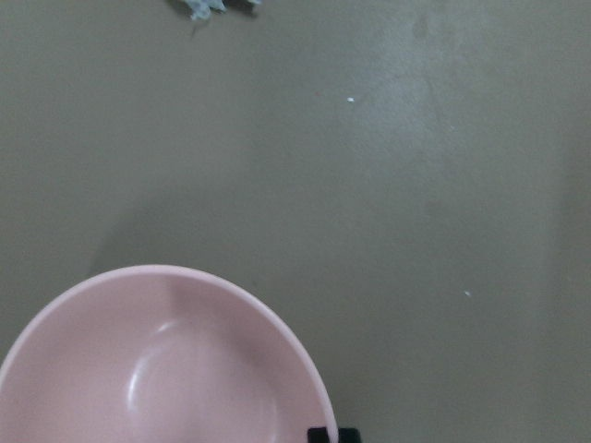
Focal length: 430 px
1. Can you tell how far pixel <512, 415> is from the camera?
Its depth is about 0.227 metres.
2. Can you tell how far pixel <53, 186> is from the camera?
Its depth is about 0.254 metres.
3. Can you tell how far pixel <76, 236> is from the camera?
Its depth is about 0.249 metres.
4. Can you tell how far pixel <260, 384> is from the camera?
Its depth is about 0.214 metres.
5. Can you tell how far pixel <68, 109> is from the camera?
Its depth is about 0.260 metres.
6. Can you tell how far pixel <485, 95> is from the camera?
Its depth is about 0.253 metres.
